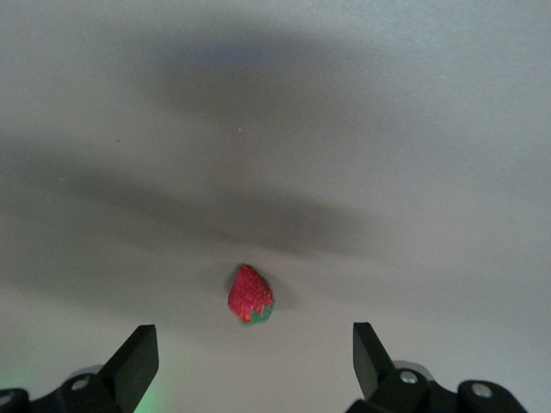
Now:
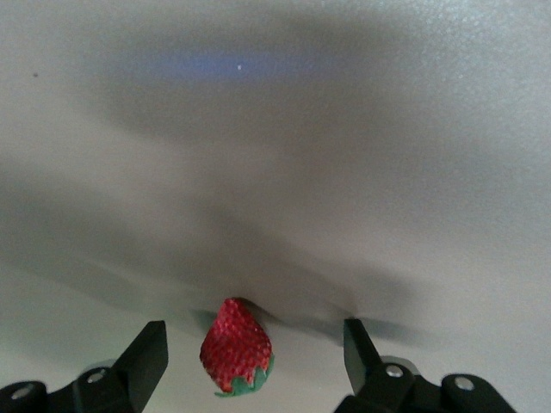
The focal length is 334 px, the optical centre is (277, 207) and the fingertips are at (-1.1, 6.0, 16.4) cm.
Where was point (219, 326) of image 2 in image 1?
[238, 283]
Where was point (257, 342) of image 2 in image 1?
[263, 290]
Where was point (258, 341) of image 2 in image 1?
[264, 289]
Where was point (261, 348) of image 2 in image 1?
[266, 293]
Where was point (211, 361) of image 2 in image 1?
[237, 304]
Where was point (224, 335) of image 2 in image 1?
[241, 288]
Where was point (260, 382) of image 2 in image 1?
[267, 314]
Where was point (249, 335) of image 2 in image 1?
[258, 287]
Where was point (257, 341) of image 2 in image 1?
[263, 289]
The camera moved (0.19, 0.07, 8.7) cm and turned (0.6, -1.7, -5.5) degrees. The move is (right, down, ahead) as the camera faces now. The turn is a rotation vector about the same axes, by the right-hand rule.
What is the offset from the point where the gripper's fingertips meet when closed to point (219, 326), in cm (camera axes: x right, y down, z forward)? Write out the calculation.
Match in image 1: (238, 283)
Lens distortion: small
Corrected for the turn = (238, 283) rotated by (-0.6, 1.7, 5.5) degrees = (241, 283)
Disparity in y = 283 − 326 = -43 px
Pixels from centre = 283 − 207 = 76 px
Depth = (focal length × move down − pixels from centre × move ahead) ÷ disparity = (334 × 0.07 − 76 × 8.7) ÷ (-43) = (23.38 − 661.2) ÷ (-43) = -637.82 ÷ (-43) = 14.8 cm
Right of the camera = (x − centre x) × depth ÷ focal length = (219 − 277) × 14.8 ÷ 334 = -2.6 cm
Down from the camera = (y − centre y) × depth ÷ focal length = (326 − 207) × 14.8 ÷ 334 = 5.3 cm
Offset = (right, down, depth) − fingertips = (-2.6, 5.3, 14.8) − (-1.1, 6.0, 16.4) = (-1.5, -0.7, -1.6) cm
Is that point where the fingertips would close? yes
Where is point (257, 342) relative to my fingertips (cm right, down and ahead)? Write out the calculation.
Match in image 1: (263, 290)
Lens distortion: small
Corrected for the turn = (263, 290) rotated by (-0.6, 1.7, 5.5) degrees = (265, 292)
Disparity in y = 292 − 342 = -50 px
Pixels from centre = 292 − 207 = 85 px
Depth = (focal length × move down − pixels from centre × move ahead) ÷ disparity = (334 × 0.07 − 85 × 8.7) ÷ (-50) = (23.38 − 739.5) ÷ (-50) = -716.12 ÷ (-50) = 14.3 cm
Right of the camera = (x − centre x) × depth ÷ focal length = (257 − 277) × 14.3 ÷ 334 = -0.9 cm
Down from the camera = (y − centre y) × depth ÷ focal length = (342 − 207) × 14.3 ÷ 334 = 5.8 cm
Offset = (right, down, depth) − fingertips = (-0.9, 5.8, 14.3) − (-1.1, 6.0, 16.4) = (0.2, -0.2, -2.1) cm
Is that point where the fingertips would close? yes
